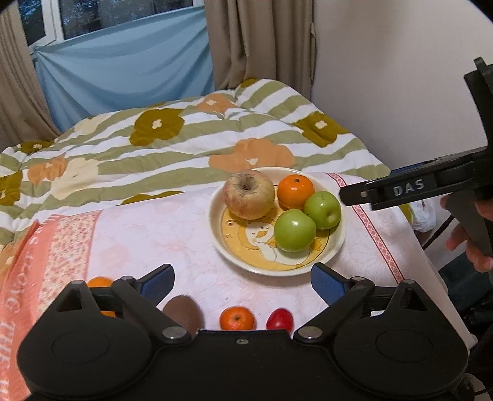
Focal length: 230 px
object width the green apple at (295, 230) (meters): 0.05
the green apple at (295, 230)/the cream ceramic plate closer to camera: green apple
